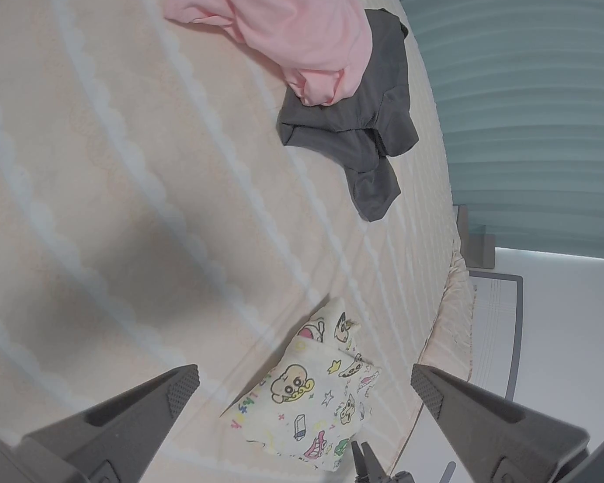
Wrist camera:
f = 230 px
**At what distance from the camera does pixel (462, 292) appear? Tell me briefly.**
The depth is 96.9 cm.

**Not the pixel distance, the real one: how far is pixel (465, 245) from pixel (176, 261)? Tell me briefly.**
182.2 cm or so.

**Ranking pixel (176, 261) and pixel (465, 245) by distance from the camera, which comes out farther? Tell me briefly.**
Pixel (465, 245) is more distant.

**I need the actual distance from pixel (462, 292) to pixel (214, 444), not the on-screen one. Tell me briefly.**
Roughly 119.8 cm.

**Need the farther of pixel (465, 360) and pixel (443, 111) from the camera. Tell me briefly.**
Farther: pixel (443, 111)

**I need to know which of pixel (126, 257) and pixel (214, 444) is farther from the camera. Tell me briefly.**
The farther one is pixel (214, 444).

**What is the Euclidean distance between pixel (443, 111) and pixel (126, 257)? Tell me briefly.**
Approximately 154.9 cm.

